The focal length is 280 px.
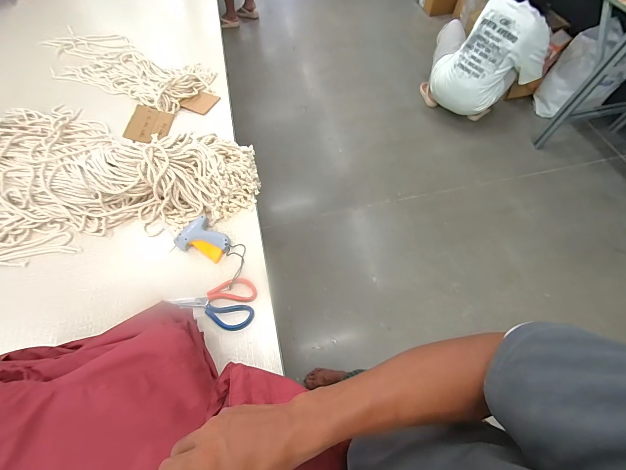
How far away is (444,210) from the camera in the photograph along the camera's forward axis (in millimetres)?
1589

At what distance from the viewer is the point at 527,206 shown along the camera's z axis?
1.717 m

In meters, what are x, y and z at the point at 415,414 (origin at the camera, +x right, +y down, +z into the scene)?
(0.095, 0.168, 0.262)

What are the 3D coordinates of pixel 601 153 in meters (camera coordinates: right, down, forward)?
(1.850, -0.520, 1.794)

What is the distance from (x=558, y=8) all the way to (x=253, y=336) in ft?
8.619

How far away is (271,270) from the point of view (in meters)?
1.363

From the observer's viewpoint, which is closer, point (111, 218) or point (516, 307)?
point (111, 218)

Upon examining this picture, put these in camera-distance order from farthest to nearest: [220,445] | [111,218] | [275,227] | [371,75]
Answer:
1. [371,75]
2. [275,227]
3. [111,218]
4. [220,445]

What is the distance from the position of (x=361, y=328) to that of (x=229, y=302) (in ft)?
2.891

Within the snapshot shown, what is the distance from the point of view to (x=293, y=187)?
170.8 cm

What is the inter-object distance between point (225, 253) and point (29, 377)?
0.373 meters

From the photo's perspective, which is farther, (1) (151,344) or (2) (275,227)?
(2) (275,227)

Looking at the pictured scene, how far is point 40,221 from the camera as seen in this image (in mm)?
687

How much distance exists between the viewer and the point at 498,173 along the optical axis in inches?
69.54

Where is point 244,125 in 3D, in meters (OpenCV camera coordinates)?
(-0.465, -0.747, 1.912)

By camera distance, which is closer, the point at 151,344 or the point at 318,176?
the point at 151,344

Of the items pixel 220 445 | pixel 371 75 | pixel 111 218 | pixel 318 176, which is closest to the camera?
pixel 220 445

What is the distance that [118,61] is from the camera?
1.004m

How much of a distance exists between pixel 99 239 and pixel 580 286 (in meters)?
2.165

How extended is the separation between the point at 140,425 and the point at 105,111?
914 millimetres

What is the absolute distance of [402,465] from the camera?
0.261 m

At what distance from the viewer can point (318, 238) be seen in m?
1.487

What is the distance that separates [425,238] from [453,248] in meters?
0.145
